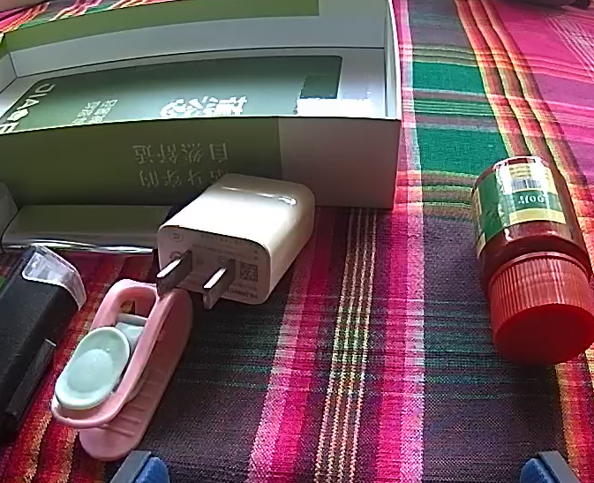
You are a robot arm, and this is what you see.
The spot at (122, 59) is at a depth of 12.1 in.
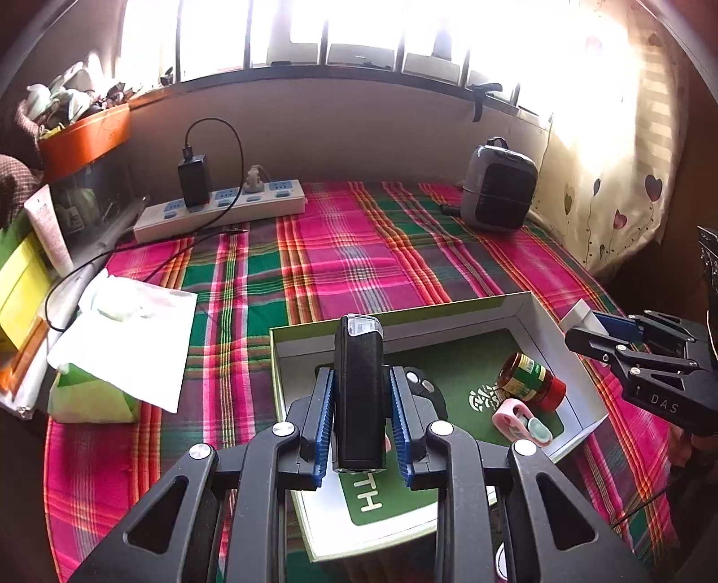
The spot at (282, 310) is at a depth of 9.3 in.
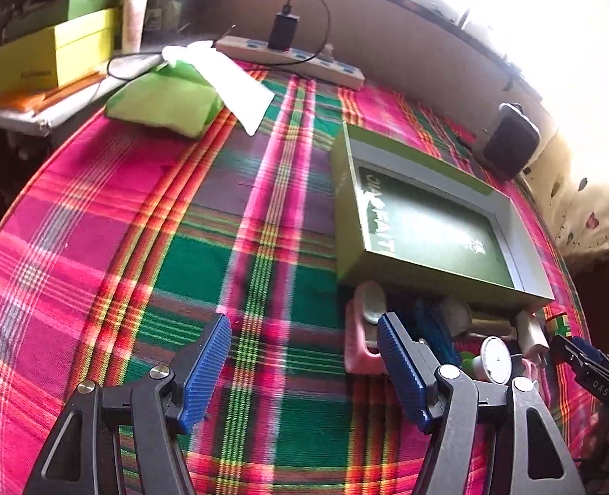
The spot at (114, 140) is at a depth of 7.0 in.
